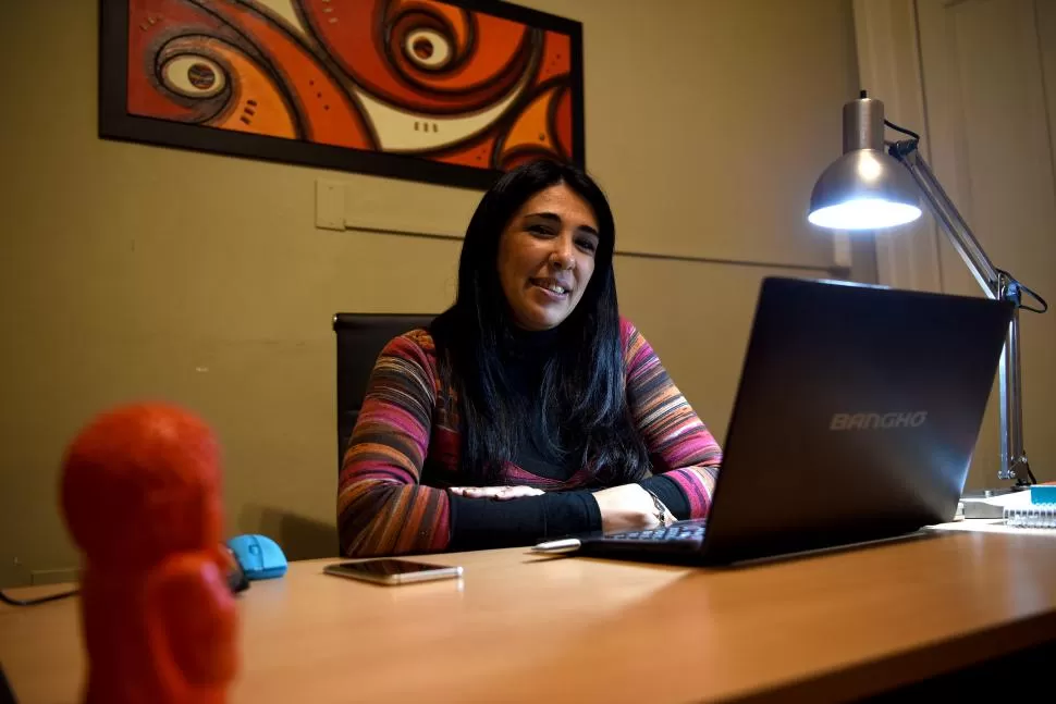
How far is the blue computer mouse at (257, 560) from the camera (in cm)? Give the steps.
Edge pixels: (228, 540), (286, 573)
Real size parallel to the image plane ≈ 6.1 cm
Size in the image = √((286 - 228)² + (573 - 540)²) = 67 px
Focal length ≈ 850 px
Distance from the camera = focal length · real size / size in the image = 850 · 6.1 / 67 = 77.4 cm
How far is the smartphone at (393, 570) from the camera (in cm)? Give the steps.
Edge pixels: (323, 572), (463, 572)
Real size parallel to the image plane ≈ 12.0 cm
Size in the image = 463 - 323 = 140 px
Distance from the camera = focal length · real size / size in the image = 850 · 12.0 / 140 = 72.9 cm
